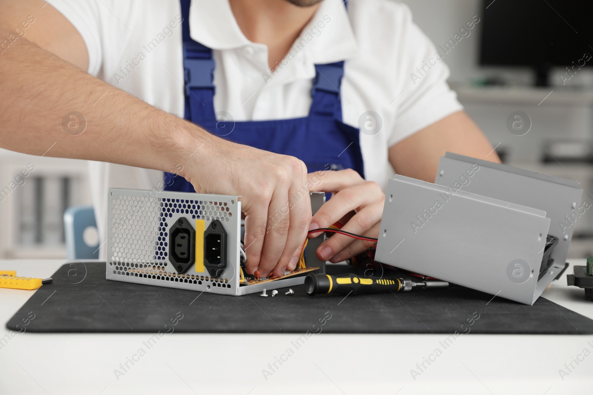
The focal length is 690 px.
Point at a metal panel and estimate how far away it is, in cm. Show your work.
Location: (462, 238)
Opposite edges: (384, 214), (540, 260)
Size in pixels = √((540 - 384)² + (260 - 214)²) = 163 px
True size ≈ 15.6 cm
Distance from the camera = focal length × true size / size in pixels = 690 × 15.6 / 163 = 66.0 cm
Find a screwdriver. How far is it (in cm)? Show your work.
Location: (361, 285)
Opposite edges: (305, 284), (448, 285)
Size in pixels = √((448 - 305)² + (285 - 284)²) = 143 px
True size ≈ 13.9 cm
Distance from the camera = focal length × true size / size in pixels = 690 × 13.9 / 143 = 67.1 cm
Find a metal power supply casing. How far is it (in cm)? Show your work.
Location: (152, 240)
Opposite edges: (107, 231), (324, 263)
Size in pixels = √((324 - 107)² + (263 - 231)²) = 219 px
True size ≈ 22.1 cm
Distance from the camera = focal length × true size / size in pixels = 690 × 22.1 / 219 = 69.6 cm
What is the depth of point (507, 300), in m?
0.67
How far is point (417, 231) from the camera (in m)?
0.68
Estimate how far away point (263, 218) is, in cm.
69.7
